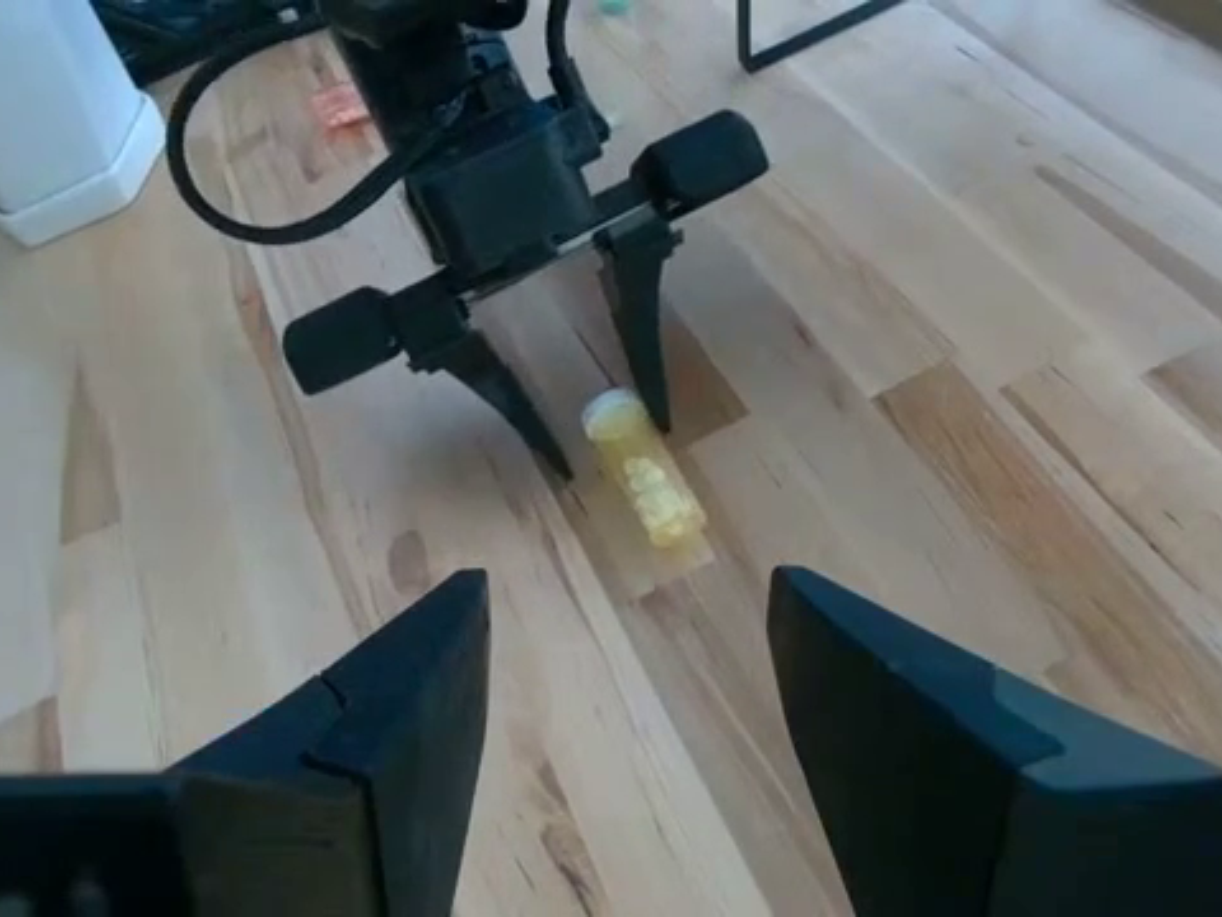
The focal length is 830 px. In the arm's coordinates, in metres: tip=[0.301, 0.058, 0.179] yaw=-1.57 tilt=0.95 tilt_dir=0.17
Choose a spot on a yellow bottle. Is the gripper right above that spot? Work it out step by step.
Yellow bottle: at (635, 457)
Spot straight below the gripper: (731, 828)
Gap right in the picture ≈ -0.024 m
Gap up in the picture ≈ 0.143 m
Picture right, in the arm's axes = (cos(yaw), sin(yaw)) = (cos(-1.57), sin(-1.57)) = (0.001, -1.000)
Picture up, in the arm's axes = (-sin(yaw), cos(yaw)) = (1.000, 0.001)
Move = gap right * picture right + gap up * picture up = -0.024 * (0.001, -1.000) + 0.143 * (1.000, 0.001) = (0.143, 0.024) m
New position = tip + move = (0.301, 0.058) + (0.143, 0.024) = (0.444, 0.082) m
Distance to move = sqrt(0.143^2 + 0.024^2) = 0.145 m
Lined up (within 0.02 m)? 0.145 >= 0.02, so no
